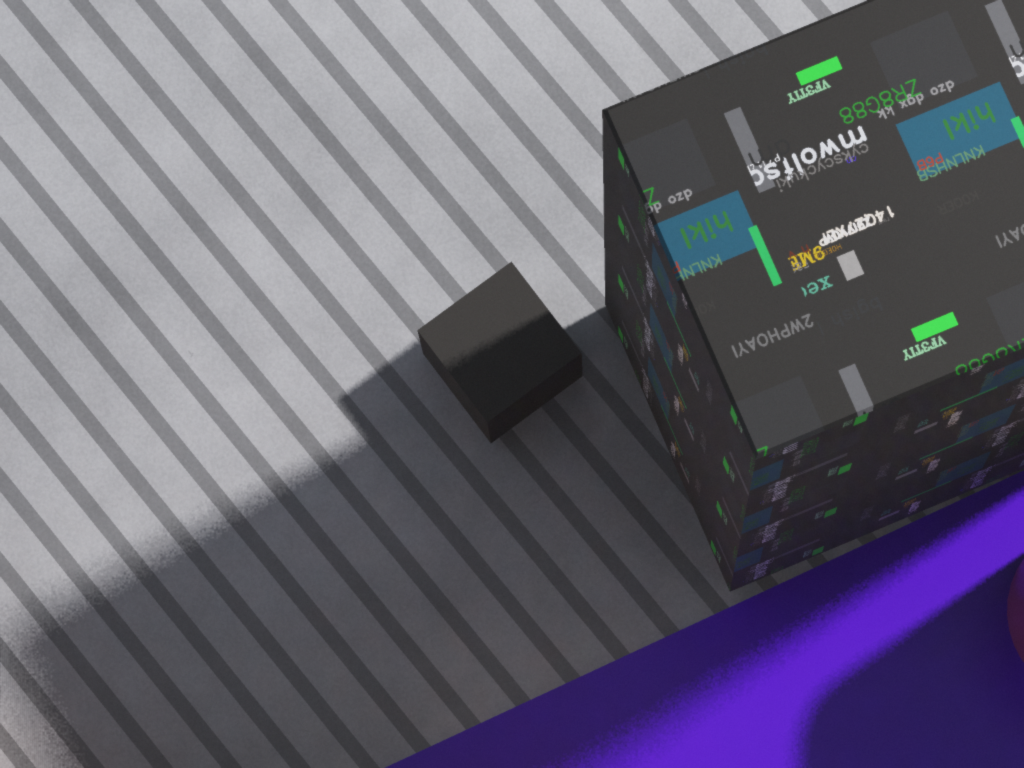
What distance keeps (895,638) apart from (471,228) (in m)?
0.136

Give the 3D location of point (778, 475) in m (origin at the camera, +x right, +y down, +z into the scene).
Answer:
(0.051, 0.018, 0.749)

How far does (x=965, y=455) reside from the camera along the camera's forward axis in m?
0.829

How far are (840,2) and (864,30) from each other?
0.182 meters

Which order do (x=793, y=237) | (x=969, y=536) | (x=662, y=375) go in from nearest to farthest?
(x=793, y=237) < (x=662, y=375) < (x=969, y=536)

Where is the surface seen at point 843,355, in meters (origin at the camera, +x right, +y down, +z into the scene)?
(0.061, -0.005, 0.722)

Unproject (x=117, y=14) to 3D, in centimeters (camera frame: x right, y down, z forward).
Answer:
(-9.3, -8.7, 91.8)

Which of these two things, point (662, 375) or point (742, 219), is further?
point (662, 375)

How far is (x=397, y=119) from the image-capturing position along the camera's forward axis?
911 millimetres

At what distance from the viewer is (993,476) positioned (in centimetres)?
88.2

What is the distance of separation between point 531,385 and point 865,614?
9.3cm

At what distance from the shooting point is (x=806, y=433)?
28.31 inches

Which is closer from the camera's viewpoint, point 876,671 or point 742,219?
point 742,219

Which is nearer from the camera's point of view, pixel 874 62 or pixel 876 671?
pixel 874 62

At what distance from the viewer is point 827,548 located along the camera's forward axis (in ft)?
2.898

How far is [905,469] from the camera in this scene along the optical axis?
2.665 feet

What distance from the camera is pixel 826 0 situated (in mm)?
914

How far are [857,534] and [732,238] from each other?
6.71 inches

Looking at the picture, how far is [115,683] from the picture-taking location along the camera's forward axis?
88.7 centimetres

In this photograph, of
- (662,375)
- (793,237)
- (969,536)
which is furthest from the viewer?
(969,536)

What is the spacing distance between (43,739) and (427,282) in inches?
5.37

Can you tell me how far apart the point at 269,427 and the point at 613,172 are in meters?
0.165

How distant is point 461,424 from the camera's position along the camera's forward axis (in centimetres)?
89.6
